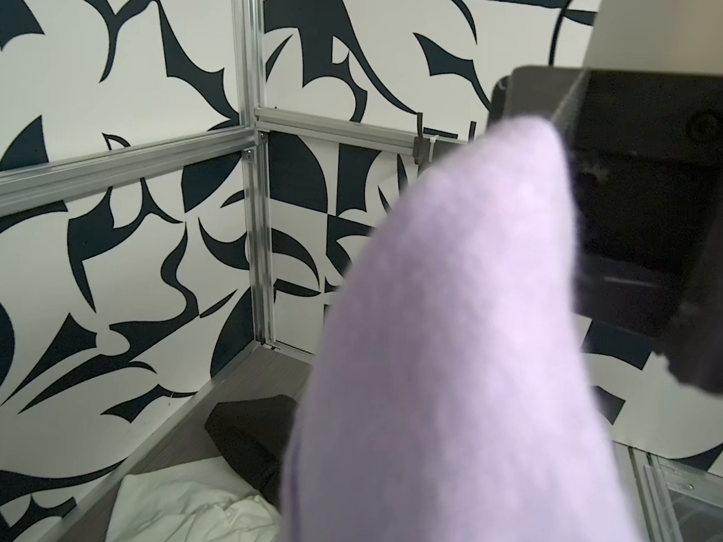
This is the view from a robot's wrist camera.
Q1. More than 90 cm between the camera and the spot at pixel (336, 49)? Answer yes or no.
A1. No.

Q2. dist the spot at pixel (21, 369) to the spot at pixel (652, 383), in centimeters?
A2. 90.9 cm.

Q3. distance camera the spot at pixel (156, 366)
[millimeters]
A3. 660 mm.

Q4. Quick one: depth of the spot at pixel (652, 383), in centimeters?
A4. 61.9 cm.

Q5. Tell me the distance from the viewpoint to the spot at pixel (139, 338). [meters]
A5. 0.619 m.

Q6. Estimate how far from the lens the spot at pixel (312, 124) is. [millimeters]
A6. 667 mm.

